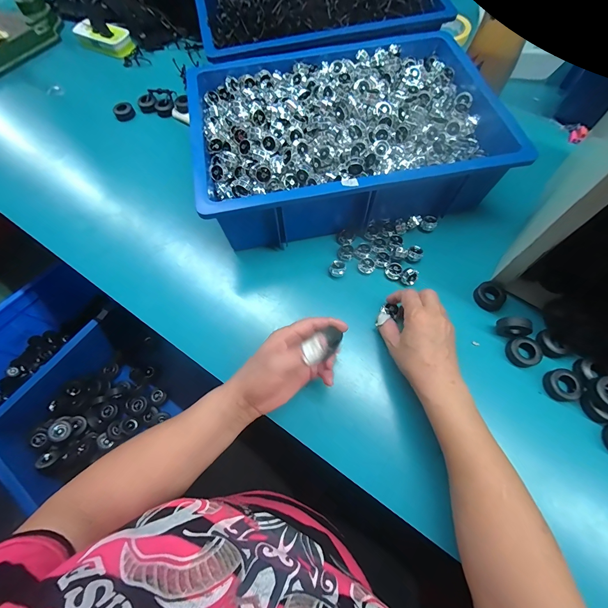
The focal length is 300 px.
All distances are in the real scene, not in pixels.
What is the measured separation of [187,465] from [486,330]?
1.367 ft

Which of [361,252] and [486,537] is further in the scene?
[361,252]

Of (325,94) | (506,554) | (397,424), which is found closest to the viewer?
(506,554)

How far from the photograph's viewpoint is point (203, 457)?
1.033 ft

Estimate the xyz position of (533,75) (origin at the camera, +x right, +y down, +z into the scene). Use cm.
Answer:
(51.3, -50.9, 66.0)

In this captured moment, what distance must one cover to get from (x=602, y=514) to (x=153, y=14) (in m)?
1.27

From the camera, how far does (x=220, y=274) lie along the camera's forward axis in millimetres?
455

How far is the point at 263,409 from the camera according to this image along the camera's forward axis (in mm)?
324

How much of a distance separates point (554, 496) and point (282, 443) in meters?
0.42

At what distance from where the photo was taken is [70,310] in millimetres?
1103

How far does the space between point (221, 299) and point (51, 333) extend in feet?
3.50

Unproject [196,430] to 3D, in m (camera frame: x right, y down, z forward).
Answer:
(-0.111, 0.130, 0.305)

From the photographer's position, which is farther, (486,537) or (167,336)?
(167,336)

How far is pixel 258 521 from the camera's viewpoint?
285 mm

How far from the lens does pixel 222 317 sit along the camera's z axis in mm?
426

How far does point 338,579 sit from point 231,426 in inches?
6.36

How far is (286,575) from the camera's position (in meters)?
0.24

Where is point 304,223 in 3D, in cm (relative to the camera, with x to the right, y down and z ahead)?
(0.1, -11.8, 43.4)

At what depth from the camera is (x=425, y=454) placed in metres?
0.33

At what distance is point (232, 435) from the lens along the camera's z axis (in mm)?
321

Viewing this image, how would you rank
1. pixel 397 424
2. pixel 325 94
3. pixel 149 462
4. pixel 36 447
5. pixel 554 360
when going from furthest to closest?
1. pixel 36 447
2. pixel 325 94
3. pixel 554 360
4. pixel 397 424
5. pixel 149 462

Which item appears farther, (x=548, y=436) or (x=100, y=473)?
(x=548, y=436)

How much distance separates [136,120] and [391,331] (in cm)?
69.0
